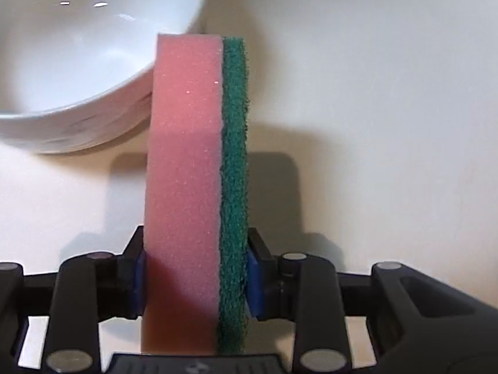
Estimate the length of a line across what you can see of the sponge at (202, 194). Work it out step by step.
Real size ~ 3.0 cm
Opposite edges: (146, 193), (246, 195)
Size in pixels = sqrt((246 - 146)**2 + (195 - 193)**2) = 100 px
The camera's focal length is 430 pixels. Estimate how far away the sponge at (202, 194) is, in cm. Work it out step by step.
Depth = focal length * real size / size in pixels = 430 * 3.0 / 100 = 12.9 cm
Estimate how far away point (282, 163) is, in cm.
28.8
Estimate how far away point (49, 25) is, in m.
0.284
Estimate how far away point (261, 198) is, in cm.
27.6
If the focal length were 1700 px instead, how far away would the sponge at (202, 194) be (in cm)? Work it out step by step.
Depth = focal length * real size / size in pixels = 1700 * 3.0 / 100 = 51.0 cm
